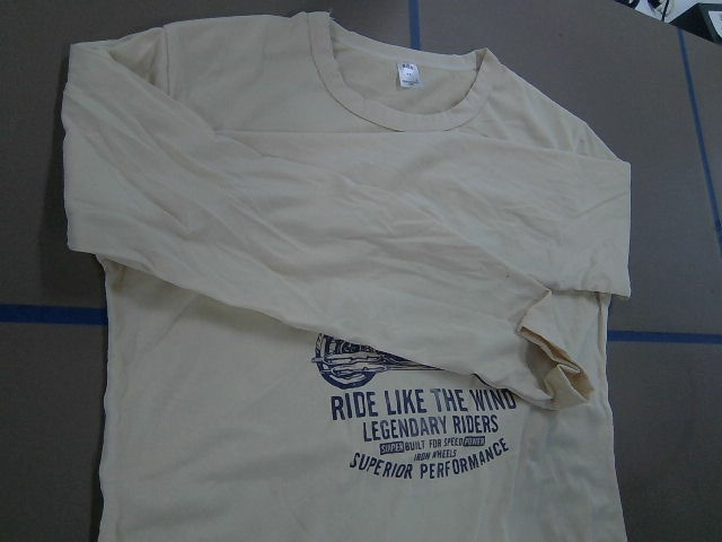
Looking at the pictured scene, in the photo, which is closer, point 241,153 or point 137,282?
point 137,282

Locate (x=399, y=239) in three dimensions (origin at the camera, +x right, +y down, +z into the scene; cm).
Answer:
(3.0, -2.6, 40.5)

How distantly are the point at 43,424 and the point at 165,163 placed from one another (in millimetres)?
170

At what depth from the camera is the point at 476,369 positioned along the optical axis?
0.401 meters

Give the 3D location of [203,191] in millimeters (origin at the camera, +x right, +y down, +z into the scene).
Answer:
(-105, -55, 348)

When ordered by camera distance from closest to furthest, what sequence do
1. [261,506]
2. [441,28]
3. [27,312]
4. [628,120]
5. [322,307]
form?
[27,312] → [261,506] → [322,307] → [441,28] → [628,120]

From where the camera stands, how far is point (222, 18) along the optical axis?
385mm

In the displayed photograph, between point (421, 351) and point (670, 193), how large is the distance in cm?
37.9

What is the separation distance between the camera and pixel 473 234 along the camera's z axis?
0.440 meters

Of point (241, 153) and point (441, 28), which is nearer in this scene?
point (241, 153)

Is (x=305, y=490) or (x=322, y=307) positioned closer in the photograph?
(x=305, y=490)

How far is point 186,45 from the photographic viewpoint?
368 millimetres

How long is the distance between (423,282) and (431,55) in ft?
0.694

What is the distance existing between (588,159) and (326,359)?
0.345 m

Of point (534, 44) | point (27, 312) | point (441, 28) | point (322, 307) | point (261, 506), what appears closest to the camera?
point (27, 312)

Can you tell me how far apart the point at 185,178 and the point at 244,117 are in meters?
0.065

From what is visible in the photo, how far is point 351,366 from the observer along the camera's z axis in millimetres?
363

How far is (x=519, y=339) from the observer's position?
430mm

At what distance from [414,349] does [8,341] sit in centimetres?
25.1

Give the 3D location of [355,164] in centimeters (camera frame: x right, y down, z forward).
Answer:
(-0.4, -8.5, 40.6)

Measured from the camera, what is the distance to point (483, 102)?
1.581 feet

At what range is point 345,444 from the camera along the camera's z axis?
34.5 cm

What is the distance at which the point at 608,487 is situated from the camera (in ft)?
1.431
